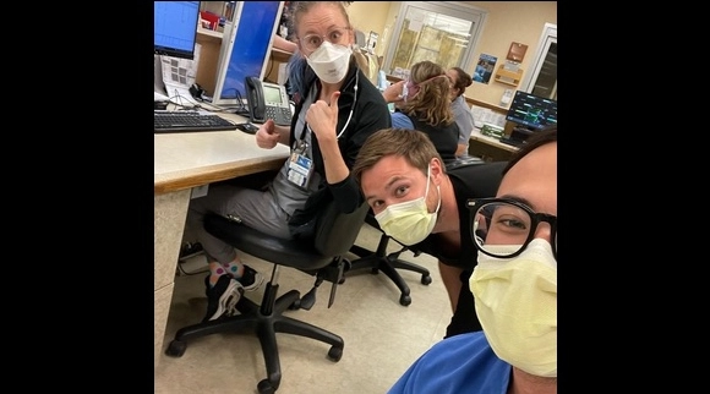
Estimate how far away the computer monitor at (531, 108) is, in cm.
296.9
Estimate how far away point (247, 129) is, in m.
1.565
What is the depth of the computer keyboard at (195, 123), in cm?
131.8
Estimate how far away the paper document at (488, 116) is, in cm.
288.7
